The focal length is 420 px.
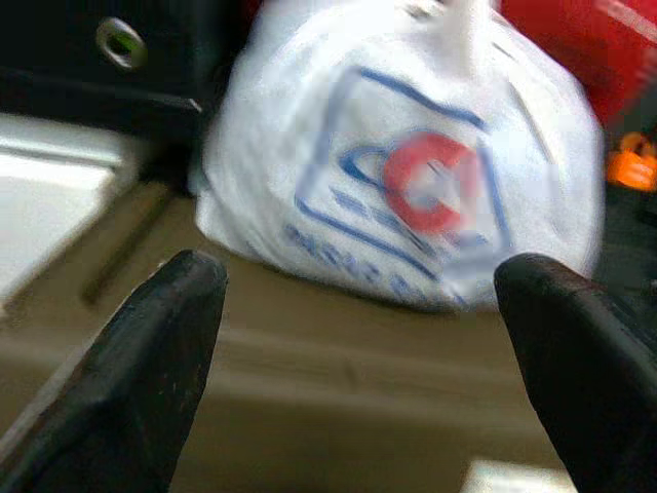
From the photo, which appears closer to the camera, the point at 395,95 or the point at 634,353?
the point at 634,353

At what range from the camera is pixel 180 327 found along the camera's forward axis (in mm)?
72

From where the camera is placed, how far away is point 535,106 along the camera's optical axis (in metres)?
0.24

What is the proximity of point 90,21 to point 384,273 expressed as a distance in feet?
0.78

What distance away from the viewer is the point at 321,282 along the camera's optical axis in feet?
0.95

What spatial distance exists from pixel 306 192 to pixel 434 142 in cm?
8.3

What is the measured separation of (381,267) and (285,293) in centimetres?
6.5

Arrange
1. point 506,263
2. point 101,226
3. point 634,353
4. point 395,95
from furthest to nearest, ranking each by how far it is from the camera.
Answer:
point 101,226 → point 395,95 → point 506,263 → point 634,353

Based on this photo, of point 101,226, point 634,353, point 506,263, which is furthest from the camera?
point 101,226

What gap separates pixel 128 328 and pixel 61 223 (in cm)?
30.3

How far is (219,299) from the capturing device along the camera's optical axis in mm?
93

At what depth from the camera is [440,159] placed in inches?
9.34

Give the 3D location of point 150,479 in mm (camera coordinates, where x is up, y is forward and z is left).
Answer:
(-38, 66, 29)

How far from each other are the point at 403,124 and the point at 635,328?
0.613 ft

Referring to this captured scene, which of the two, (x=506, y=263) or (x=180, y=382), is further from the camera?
(x=506, y=263)

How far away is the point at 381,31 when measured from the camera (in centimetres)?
24.3

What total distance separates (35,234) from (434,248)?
0.974ft

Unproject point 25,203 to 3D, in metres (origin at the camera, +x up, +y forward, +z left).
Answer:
(0.028, 0.304, 0.223)

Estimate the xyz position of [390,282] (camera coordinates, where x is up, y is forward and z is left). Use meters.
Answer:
(-0.027, 0.273, -0.041)

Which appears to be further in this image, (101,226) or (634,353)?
(101,226)

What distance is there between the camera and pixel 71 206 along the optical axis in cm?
30.8

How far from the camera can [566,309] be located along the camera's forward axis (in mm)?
74

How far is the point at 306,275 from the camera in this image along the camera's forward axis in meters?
0.29
